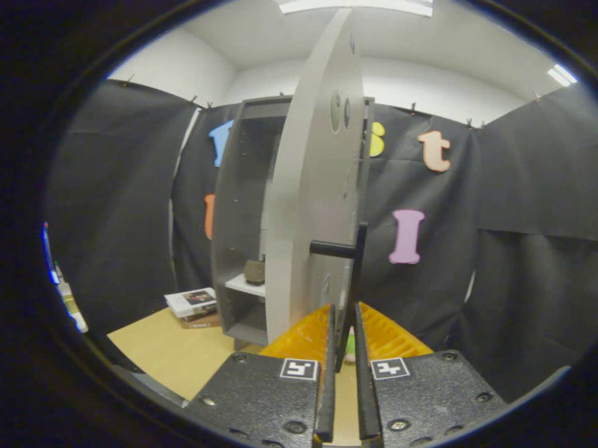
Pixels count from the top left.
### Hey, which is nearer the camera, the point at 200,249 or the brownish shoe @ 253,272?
brownish shoe @ 253,272

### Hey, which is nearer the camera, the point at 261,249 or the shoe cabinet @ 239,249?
shoe cabinet @ 239,249

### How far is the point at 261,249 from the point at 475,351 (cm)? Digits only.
127.9

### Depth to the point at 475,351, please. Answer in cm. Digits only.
54.9

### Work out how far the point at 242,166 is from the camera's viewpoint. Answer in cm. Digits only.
60.9

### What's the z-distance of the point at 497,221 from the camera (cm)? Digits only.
64.8

